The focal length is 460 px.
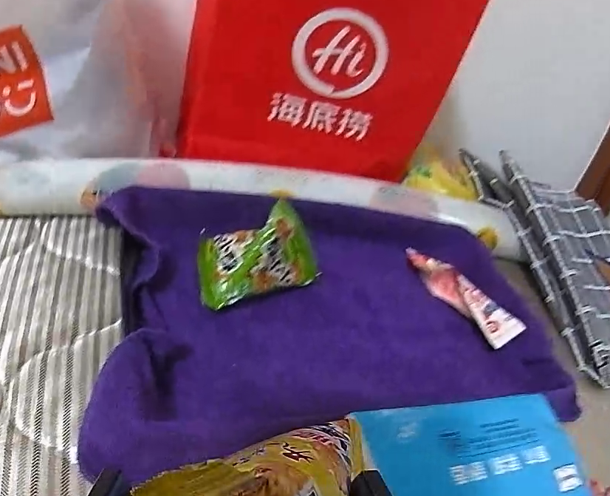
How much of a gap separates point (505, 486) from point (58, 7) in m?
0.387

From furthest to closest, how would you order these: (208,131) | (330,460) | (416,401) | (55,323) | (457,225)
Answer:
(457,225), (208,131), (416,401), (55,323), (330,460)

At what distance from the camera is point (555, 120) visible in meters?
0.624

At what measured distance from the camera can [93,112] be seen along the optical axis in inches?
12.45

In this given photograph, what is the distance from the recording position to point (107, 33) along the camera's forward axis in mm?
289

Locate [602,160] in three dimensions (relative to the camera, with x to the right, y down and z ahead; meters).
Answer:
(0.526, -0.189, 0.675)

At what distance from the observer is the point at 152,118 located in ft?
1.291

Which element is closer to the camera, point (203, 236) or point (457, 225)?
point (203, 236)

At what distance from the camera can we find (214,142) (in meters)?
0.405

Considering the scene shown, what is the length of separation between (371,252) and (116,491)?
0.344 meters

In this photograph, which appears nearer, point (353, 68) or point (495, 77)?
point (353, 68)

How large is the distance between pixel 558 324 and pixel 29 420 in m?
0.497

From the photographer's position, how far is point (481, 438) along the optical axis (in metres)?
0.205

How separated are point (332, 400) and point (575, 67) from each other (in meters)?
0.629

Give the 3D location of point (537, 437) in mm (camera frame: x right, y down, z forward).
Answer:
(138, 98, 221)

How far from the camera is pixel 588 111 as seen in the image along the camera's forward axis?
0.623 m

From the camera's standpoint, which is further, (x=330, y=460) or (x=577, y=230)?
(x=577, y=230)

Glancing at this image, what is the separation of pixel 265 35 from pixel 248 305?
0.224 meters

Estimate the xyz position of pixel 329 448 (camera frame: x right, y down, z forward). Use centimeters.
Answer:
(0.7, 4.7, 10.0)

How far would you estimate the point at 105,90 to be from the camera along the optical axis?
12.38 inches

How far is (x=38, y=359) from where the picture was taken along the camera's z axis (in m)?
0.224

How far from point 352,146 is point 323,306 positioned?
0.181 m

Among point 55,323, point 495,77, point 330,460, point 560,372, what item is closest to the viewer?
point 330,460
